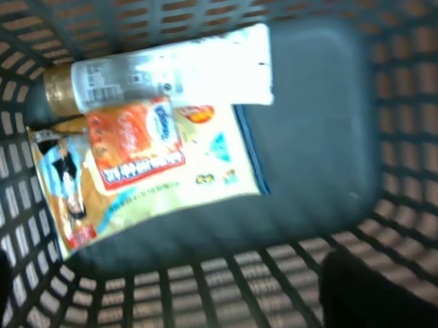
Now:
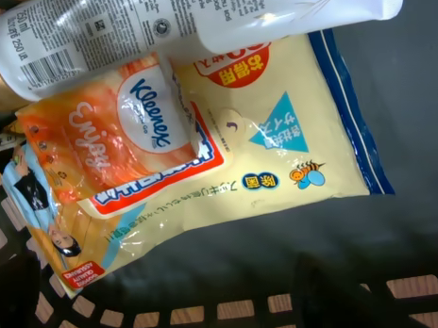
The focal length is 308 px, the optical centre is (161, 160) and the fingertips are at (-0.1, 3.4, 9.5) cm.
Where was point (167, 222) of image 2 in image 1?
[143, 206]
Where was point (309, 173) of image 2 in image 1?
[230, 176]
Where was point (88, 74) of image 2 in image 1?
[125, 102]
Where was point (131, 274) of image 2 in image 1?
[104, 253]
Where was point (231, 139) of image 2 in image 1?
[192, 150]
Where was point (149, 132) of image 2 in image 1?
[160, 132]
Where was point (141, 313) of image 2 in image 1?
[110, 279]
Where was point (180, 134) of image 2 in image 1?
[175, 136]
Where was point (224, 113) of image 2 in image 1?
[191, 135]
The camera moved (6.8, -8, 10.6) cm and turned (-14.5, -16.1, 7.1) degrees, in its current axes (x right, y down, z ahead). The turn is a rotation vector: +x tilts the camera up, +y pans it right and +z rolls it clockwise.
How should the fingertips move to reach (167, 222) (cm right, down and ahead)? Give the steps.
In image 1: (143, 206)
Lens distortion: small
Corrected for the turn = (143, 206) rotated by (14.5, 16.1, -7.1) degrees = (232, 124)
Parallax in y = 124 - 222 = -98 px
Pixels from centre = 124 - 160 = -36 px
Depth = (focal length * move down - pixels from centre * move ahead) / parallax = (308 * (-8) - (-36) * 10.6) / (-98) = (-2464 - (-381.6)) / (-98) = -2082.4 / (-98) = 21.2 cm
Right of the camera = (x - centre x) * depth / focal length = (167 - 161) * 21.2 / 308 = 0.4 cm
Down from the camera = (y - centre y) * depth / focal length = (222 - 160) * 21.2 / 308 = 4.3 cm
Offset = (right, down, depth) - fingertips = (0.4, 4.3, 21.2) - (-0.1, 3.4, 9.5) = (0.5, 0.9, 11.7) cm
If I closed now, would that point be between the fingertips? no
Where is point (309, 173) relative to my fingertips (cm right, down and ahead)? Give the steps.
In image 1: (230, 176)
Lens distortion: small
Corrected for the turn = (230, 176) rotated by (14.5, 16.1, -7.1) degrees = (330, 78)
Parallax in y = 78 - 173 = -95 px
Pixels from centre = 78 - 160 = -82 px
Depth = (focal length * move down - pixels from centre * move ahead) / parallax = (308 * (-8) - (-82) * 10.6) / (-95) = (-2464 - (-869.2)) / (-95) = -1594.8 / (-95) = 16.8 cm
Right of the camera = (x - centre x) * depth / focal length = (309 - 161) * 16.8 / 308 = 8.1 cm
Down from the camera = (y - centre y) * depth / focal length = (173 - 160) * 16.8 / 308 = 0.7 cm
Offset = (right, down, depth) - fingertips = (8.1, 0.7, 16.8) - (-0.1, 3.4, 9.5) = (8.2, -2.7, 7.3) cm
If I closed now, would that point be between the fingertips? no
